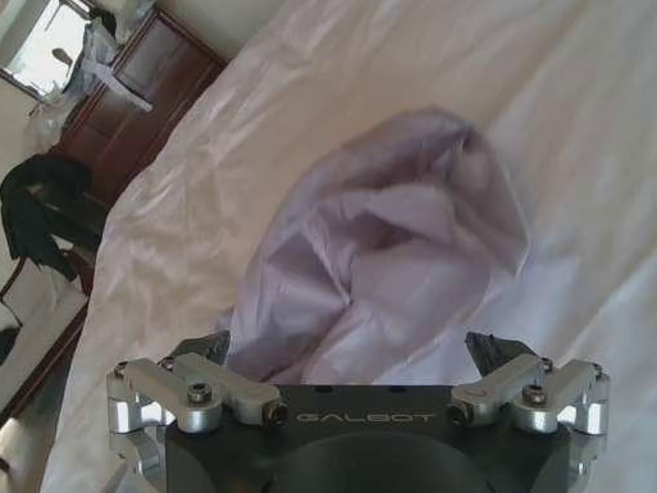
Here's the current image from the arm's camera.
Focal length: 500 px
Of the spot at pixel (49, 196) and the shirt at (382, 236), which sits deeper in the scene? spot at pixel (49, 196)
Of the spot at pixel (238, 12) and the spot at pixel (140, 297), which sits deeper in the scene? spot at pixel (238, 12)
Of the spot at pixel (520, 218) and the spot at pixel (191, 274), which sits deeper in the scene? spot at pixel (191, 274)
